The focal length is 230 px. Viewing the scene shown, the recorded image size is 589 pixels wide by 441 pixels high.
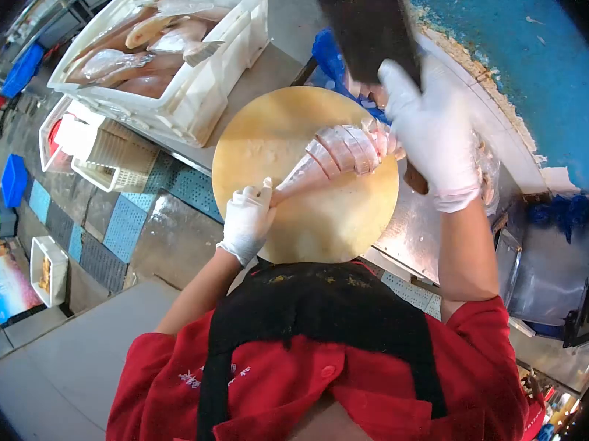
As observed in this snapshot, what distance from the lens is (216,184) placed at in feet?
1.438

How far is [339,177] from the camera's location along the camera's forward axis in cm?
44.1

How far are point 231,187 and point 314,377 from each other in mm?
381

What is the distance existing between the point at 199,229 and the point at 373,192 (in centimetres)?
110.2

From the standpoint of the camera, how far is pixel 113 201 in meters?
1.190

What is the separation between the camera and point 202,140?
44.4 centimetres

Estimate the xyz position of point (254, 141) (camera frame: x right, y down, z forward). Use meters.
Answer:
(-0.081, -0.161, 0.439)

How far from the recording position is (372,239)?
0.477m

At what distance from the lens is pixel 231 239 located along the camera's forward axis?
1.180ft

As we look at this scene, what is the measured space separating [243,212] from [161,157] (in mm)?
1166

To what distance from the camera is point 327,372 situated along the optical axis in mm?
144

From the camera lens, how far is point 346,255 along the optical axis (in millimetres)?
464

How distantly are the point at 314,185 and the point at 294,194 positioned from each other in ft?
0.142

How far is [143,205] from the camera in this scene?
1.200 m

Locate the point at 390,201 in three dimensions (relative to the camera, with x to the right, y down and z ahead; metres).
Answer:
(0.220, -0.044, 0.483)

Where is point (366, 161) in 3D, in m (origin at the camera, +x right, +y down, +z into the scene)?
(0.145, -0.118, 0.429)
